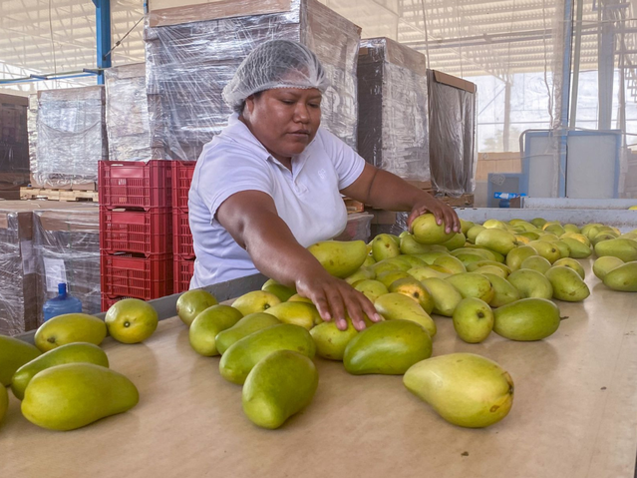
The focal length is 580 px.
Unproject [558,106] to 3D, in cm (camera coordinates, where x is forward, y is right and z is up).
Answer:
(713, 291, 161)

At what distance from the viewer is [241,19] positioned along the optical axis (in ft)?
12.8

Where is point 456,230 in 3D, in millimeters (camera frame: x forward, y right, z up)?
(2101, 492, 32)

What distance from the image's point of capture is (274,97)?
2171mm

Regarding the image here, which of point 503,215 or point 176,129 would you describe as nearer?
point 503,215

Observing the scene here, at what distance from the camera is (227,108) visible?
157 inches

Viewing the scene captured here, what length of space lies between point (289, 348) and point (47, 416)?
41 cm

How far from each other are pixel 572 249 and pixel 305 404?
1907mm

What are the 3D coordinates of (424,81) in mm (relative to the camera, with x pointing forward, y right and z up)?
(5264, 948, 1414)

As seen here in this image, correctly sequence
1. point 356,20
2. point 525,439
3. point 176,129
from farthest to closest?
point 356,20 > point 176,129 > point 525,439

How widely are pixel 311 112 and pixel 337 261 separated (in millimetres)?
817

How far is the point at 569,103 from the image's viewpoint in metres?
7.32

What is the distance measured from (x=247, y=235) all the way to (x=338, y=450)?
0.92 m

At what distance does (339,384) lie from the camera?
43.0 inches

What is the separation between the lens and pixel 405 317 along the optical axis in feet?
4.24

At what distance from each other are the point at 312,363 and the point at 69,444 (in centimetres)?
39

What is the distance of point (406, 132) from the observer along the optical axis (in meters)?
4.90

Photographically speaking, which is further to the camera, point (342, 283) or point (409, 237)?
point (409, 237)

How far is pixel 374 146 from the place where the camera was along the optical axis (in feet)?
15.2

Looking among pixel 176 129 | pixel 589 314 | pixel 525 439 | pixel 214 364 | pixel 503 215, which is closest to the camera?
pixel 525 439

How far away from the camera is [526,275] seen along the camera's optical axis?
1.66m

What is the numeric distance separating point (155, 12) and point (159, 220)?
158cm

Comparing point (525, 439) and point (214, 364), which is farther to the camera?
point (214, 364)
